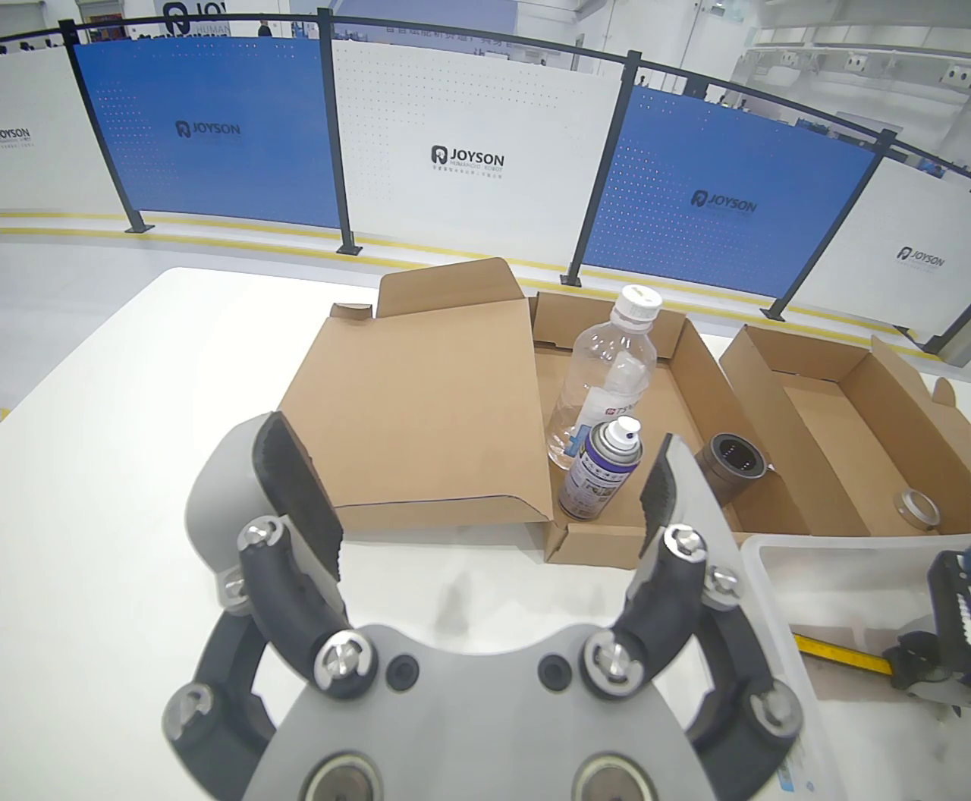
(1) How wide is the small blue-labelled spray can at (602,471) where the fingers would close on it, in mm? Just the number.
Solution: 40
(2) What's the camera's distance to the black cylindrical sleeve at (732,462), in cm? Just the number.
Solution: 32.4
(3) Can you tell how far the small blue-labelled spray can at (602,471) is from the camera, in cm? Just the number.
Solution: 27.5
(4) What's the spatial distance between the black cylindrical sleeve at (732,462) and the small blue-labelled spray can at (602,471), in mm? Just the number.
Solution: 145
